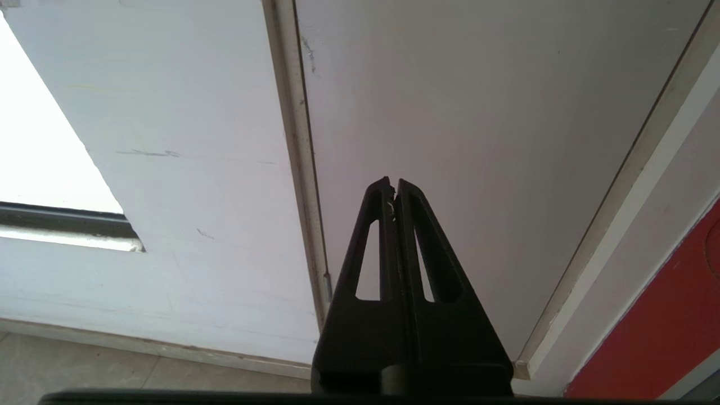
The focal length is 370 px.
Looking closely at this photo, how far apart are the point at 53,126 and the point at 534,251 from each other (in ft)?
3.322

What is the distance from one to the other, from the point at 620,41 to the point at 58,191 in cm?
116.8

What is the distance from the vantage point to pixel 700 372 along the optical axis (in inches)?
21.35

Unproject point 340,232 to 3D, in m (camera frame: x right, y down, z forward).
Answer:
(-0.046, 0.050, 0.761)

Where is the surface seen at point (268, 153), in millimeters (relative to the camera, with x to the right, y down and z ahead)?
(-160, -91, 623)

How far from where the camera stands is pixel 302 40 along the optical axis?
520 mm

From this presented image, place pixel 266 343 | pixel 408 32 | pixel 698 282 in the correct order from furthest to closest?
pixel 266 343 → pixel 698 282 → pixel 408 32

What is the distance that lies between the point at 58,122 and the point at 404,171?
719mm

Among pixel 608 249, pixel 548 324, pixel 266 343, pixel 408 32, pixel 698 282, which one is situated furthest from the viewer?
pixel 266 343

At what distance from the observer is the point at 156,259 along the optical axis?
885 millimetres

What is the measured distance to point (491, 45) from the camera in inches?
19.08

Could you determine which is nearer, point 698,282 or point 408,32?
point 408,32

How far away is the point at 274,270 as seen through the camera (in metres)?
0.835

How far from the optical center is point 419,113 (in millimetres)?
563

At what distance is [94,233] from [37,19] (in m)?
0.541

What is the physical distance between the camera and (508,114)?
543mm

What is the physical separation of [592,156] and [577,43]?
182mm

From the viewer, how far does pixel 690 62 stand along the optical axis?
1.523 feet

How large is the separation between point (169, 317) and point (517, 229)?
97.9 centimetres

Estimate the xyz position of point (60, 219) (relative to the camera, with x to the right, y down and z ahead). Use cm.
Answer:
(-77.1, 3.1, 93.2)

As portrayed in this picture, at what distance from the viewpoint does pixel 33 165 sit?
850 mm

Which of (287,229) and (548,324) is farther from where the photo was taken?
(548,324)
